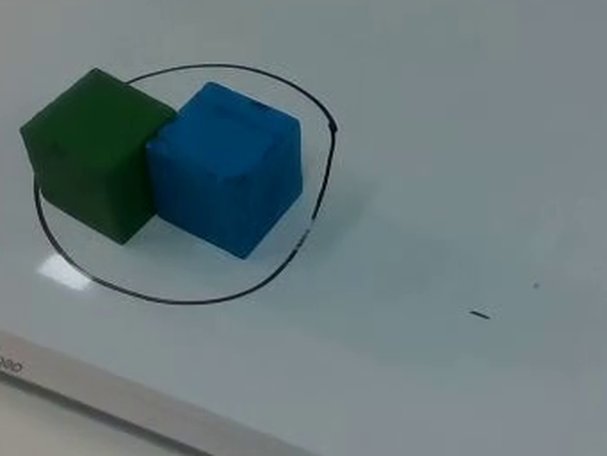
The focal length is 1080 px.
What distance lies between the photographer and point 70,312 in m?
0.471

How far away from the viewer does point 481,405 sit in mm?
434

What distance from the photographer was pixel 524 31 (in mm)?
589

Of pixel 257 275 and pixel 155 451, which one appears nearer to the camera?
pixel 155 451

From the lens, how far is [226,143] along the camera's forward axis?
1.520 feet

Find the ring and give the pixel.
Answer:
(157, 300)

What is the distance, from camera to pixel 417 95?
1.826 feet

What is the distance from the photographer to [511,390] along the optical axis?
1.439ft

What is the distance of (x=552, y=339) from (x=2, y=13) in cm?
35.4

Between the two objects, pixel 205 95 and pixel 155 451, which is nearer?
pixel 155 451

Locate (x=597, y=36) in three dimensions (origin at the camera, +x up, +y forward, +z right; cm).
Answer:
(10.3, 58.4, 15.8)

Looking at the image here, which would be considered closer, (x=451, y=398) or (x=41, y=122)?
(x=451, y=398)

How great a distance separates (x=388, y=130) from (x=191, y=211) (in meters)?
0.117

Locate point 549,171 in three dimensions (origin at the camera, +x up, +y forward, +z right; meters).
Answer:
(0.027, 0.519, 0.118)

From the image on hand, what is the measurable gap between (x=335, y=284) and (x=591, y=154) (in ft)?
0.486

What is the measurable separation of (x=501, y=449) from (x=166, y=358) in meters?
0.141

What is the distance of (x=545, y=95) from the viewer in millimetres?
554

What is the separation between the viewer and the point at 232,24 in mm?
599
